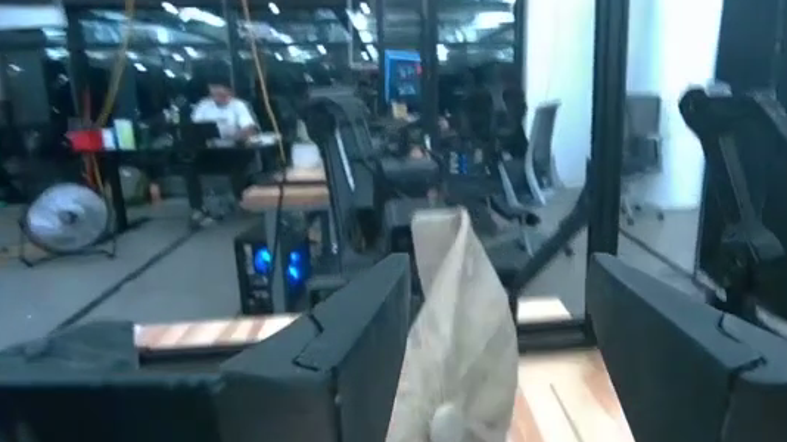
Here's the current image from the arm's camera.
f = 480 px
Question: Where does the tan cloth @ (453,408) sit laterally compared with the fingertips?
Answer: 1.3 centimeters left.

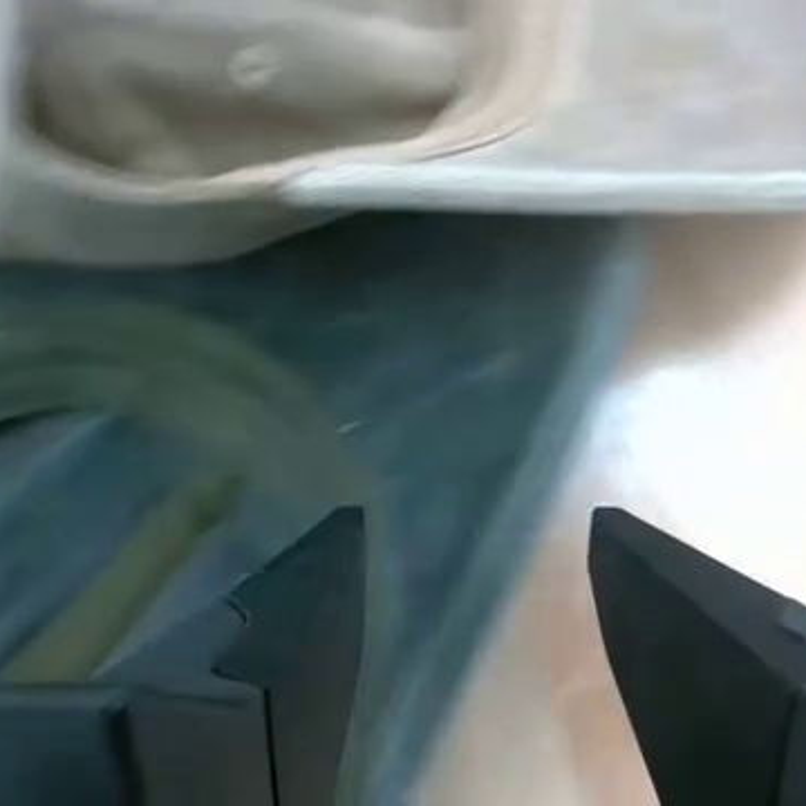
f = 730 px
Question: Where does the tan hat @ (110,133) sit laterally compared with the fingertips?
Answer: 7.5 centimeters left.

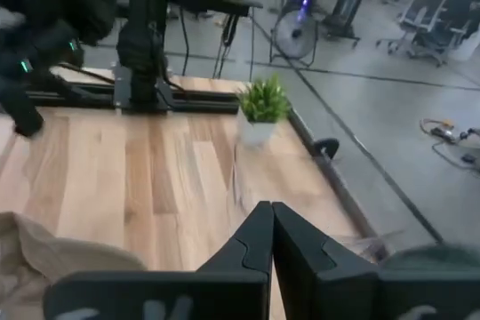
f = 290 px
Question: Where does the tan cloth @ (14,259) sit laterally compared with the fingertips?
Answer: 27.3 centimeters left.

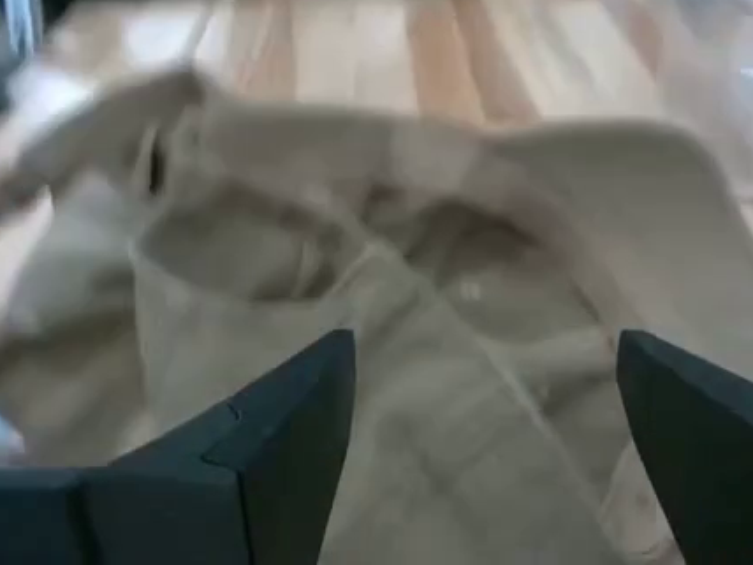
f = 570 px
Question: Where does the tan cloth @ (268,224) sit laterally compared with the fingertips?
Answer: 7.7 centimeters left.

